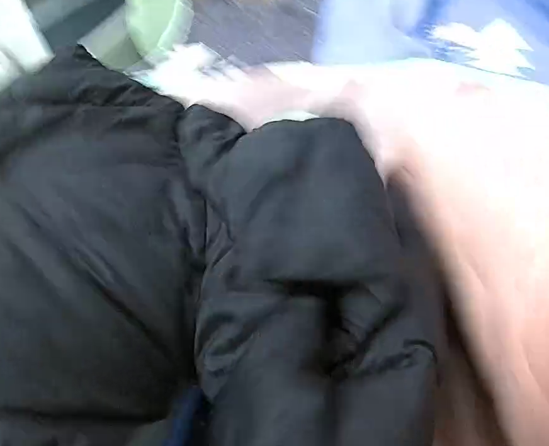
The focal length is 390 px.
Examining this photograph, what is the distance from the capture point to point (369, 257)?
0.099 m

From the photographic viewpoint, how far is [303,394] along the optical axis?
3.10 inches

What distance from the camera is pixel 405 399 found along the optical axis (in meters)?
0.076

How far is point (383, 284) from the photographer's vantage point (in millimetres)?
95

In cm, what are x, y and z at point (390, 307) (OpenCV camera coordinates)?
(2.9, 2.1, 9.3)

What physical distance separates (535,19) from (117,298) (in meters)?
0.710

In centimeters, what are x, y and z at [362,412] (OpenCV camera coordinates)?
(2.0, 4.1, 7.5)

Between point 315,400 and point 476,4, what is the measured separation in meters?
0.702

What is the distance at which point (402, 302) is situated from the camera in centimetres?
9.3

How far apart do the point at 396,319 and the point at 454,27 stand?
2.137 feet

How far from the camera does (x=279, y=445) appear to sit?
71 mm

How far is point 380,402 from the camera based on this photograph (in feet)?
0.249

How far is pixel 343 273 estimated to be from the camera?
0.320ft
